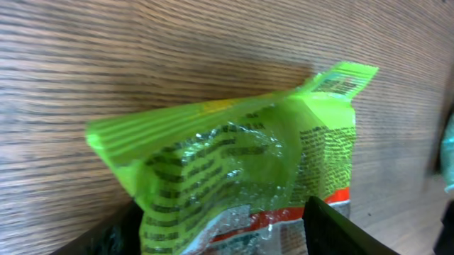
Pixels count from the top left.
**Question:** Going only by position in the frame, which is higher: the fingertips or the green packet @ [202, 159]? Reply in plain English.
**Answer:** In the frame, the green packet @ [202, 159] appears higher than the fingertips.

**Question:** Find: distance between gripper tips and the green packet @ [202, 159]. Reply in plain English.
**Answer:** That's about 0.023 metres.

